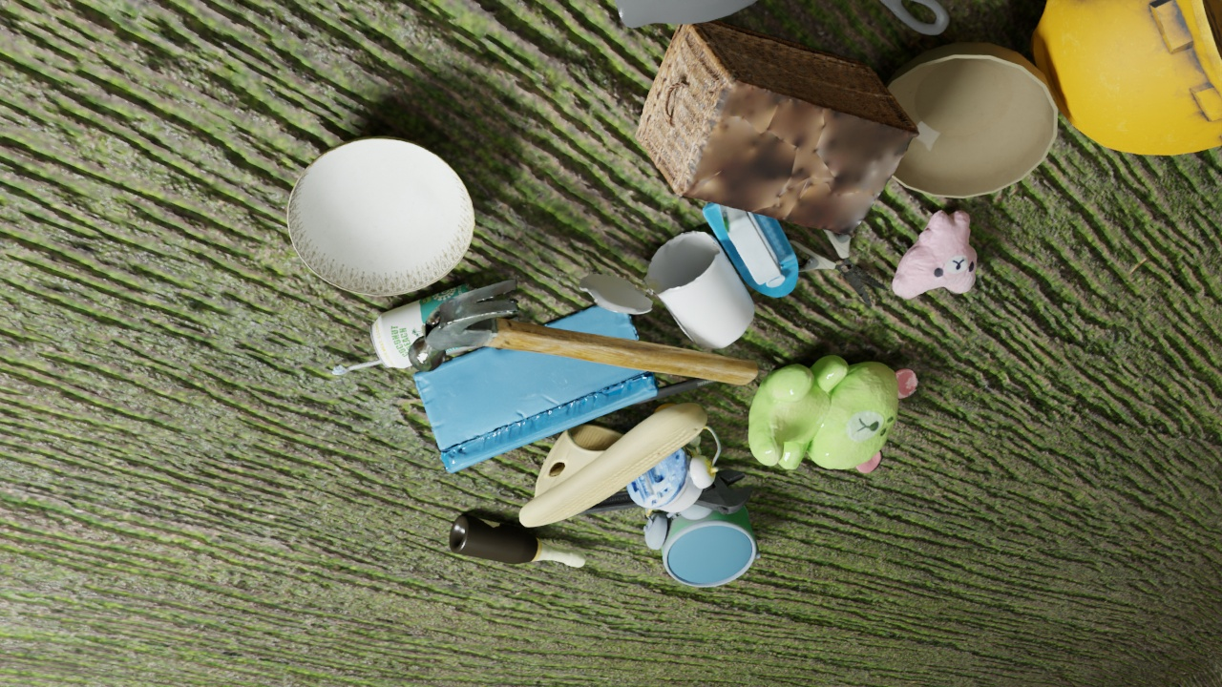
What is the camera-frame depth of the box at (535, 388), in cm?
90.9
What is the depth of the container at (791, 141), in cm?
71.8
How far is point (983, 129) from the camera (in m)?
0.741
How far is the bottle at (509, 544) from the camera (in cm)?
108.4
